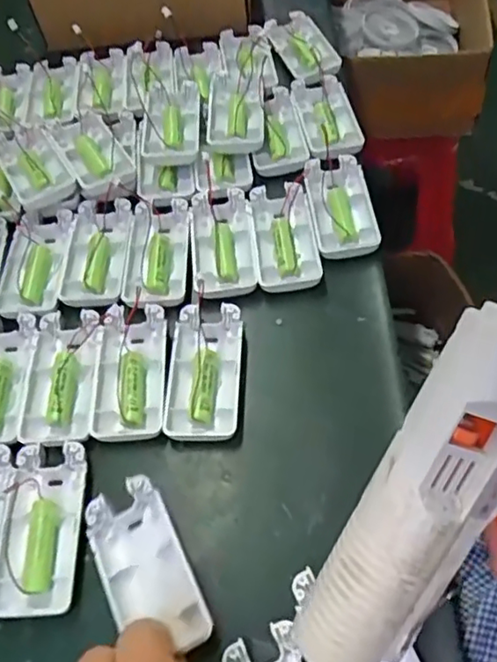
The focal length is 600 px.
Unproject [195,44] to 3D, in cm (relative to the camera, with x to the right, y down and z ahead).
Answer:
(-5.0, -27.2, 56.9)

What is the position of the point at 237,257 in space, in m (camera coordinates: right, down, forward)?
(-0.008, -0.054, 0.436)

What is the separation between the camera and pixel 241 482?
1.179ft

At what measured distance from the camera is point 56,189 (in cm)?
45.9

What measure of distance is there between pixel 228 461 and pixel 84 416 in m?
0.095

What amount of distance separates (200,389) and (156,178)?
0.196 m

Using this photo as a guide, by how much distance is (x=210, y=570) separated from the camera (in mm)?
337

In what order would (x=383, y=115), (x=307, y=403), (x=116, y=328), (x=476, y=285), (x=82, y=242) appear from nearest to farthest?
(x=307, y=403) → (x=116, y=328) → (x=82, y=242) → (x=383, y=115) → (x=476, y=285)

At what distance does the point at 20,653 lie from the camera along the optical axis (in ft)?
1.056

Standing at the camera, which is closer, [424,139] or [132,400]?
[132,400]

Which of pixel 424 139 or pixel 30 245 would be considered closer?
pixel 30 245

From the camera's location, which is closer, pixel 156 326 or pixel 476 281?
pixel 156 326

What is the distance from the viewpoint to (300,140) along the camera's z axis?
1.601 ft

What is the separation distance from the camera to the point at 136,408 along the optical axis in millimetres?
375

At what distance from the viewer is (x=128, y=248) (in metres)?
0.446

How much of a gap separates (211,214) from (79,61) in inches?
9.47

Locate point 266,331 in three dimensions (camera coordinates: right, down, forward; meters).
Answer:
(0.013, 0.001, 0.409)

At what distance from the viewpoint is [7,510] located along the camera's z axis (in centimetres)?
35.0

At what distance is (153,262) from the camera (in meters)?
0.435

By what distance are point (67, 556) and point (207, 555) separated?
3.04 inches

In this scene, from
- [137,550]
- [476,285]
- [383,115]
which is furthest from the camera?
[476,285]

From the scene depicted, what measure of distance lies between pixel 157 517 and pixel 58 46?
0.469 m

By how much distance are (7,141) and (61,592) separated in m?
0.356
